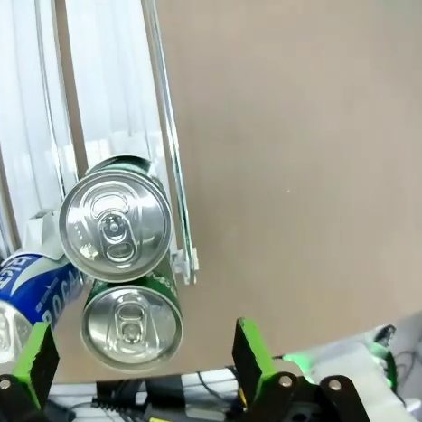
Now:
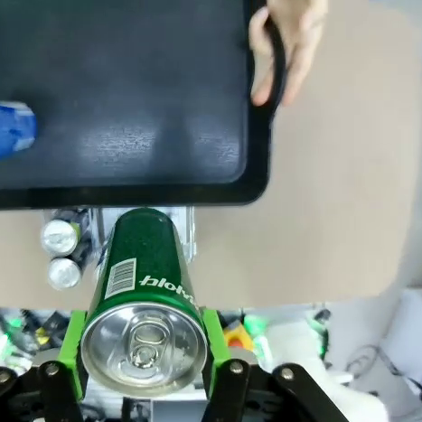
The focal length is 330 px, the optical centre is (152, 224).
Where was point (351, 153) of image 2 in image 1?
[416, 70]
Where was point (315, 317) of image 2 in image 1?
[376, 339]
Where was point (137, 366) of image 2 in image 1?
moved
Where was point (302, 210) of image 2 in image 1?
[369, 166]
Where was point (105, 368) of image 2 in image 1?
moved
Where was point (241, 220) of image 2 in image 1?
[273, 193]
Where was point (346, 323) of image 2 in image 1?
hidden
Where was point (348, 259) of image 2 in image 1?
out of view
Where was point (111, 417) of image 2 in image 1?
out of view
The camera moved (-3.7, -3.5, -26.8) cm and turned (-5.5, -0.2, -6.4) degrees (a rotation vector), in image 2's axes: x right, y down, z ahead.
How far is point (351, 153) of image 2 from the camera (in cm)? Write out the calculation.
Match in image 1: (416, 70)
Lens distortion: too large to triangulate
Depth by eye ≈ 50.2 cm
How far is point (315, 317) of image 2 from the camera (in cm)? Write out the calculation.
Match in image 1: (376, 339)
Lens distortion: too large to triangulate
Depth by eye ≈ 77.4 cm
